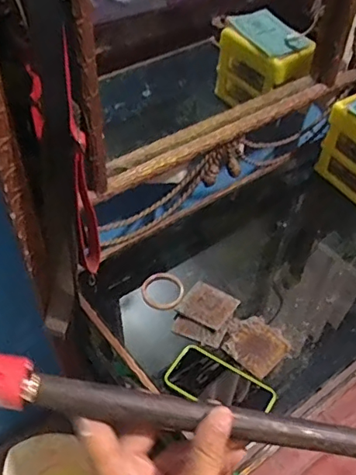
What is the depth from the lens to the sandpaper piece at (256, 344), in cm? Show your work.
Opposite edges: (231, 322), (278, 365)
Real size across the view ≈ 10.0 cm
Size in pixels = sqrt((278 - 231)^2 + (365 - 322)^2) = 64 px
Focal length ≈ 520 px
Depth = focal length * real size / size in pixels = 520 * 10.0 / 64 = 81.2 cm
